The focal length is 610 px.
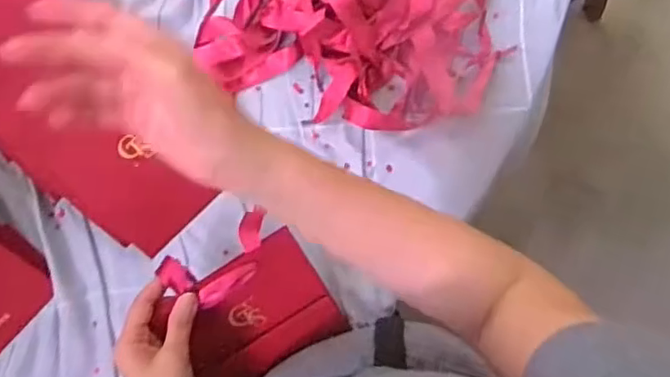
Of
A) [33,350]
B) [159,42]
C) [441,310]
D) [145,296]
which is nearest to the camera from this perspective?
[159,42]

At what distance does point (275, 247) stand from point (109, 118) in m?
0.19

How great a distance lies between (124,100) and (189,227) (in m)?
0.24

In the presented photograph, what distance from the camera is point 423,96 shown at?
60.2 cm

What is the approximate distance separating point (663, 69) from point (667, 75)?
0.059 feet

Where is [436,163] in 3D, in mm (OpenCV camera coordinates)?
(98, -25, 592)

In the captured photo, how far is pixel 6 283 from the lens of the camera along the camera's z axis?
56.6 centimetres

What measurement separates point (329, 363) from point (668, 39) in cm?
134.2

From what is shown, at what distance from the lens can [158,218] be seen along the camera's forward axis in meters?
0.58

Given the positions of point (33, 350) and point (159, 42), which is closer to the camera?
point (159, 42)

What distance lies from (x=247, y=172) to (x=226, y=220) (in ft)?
0.80

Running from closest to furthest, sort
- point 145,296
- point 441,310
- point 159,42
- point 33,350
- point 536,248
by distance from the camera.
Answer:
1. point 159,42
2. point 441,310
3. point 145,296
4. point 33,350
5. point 536,248

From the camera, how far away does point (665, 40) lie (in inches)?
57.41

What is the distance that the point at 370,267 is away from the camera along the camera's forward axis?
41.1 centimetres

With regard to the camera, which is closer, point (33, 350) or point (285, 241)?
point (285, 241)

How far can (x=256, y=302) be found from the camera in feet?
1.70

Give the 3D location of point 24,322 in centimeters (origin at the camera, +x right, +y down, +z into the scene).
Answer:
(-30.4, 13.1, 58.4)

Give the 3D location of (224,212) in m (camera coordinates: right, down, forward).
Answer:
(-0.108, 0.023, 0.586)

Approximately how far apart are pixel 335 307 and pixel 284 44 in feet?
0.86

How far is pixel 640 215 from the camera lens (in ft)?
4.88

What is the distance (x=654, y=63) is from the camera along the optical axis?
4.814ft

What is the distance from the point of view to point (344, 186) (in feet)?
1.23

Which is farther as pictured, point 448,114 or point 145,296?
point 448,114
